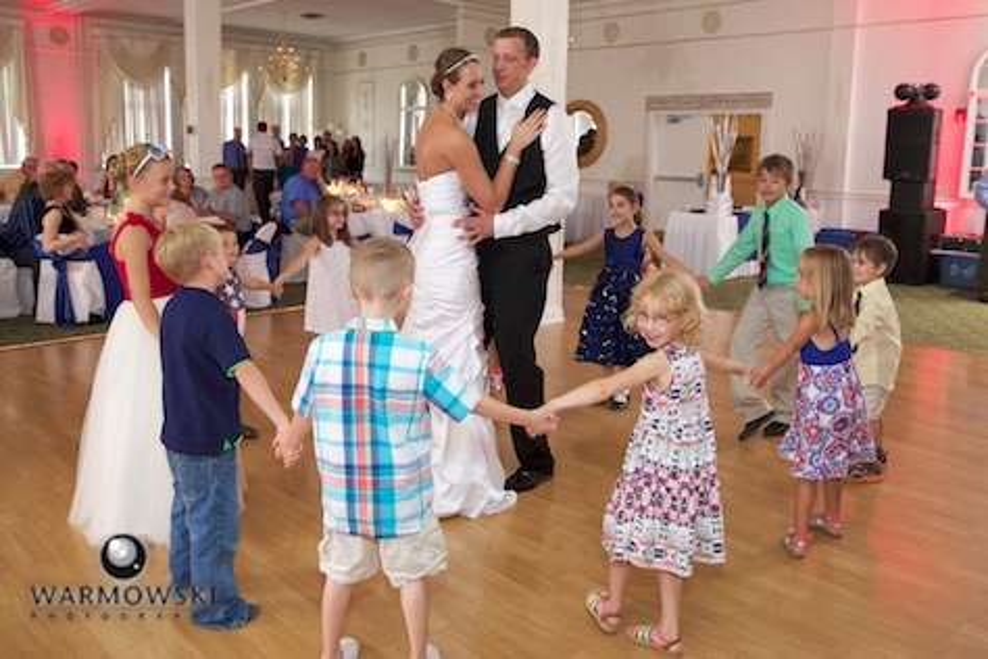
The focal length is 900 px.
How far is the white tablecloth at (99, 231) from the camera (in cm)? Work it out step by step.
Edge pixels: (83, 227), (113, 227)
Real span ≈ 27.0 cm
Span in the image = 113 − 83 = 30 px
Distance from the camera = focal length × real span ÷ span in the image = 900 × 27.0 ÷ 30 = 810.0 cm
